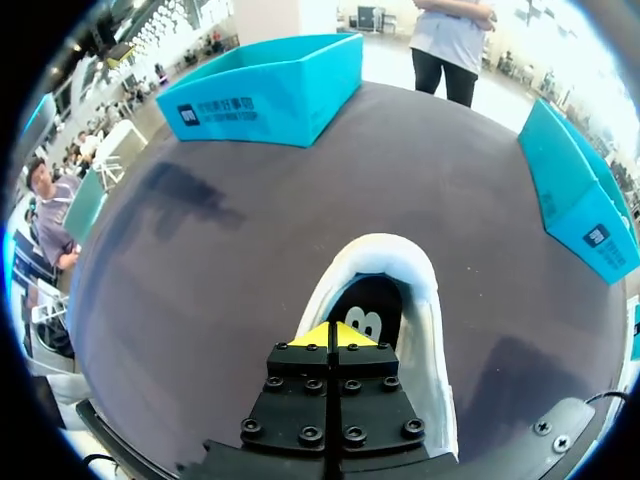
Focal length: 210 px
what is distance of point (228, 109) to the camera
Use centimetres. 25.4 cm.
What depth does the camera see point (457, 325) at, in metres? 0.176 m.
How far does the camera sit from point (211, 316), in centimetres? 19.3 cm.
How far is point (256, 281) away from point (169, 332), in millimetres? 141 mm.
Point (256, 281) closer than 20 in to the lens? Yes.
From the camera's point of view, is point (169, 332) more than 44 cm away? No.
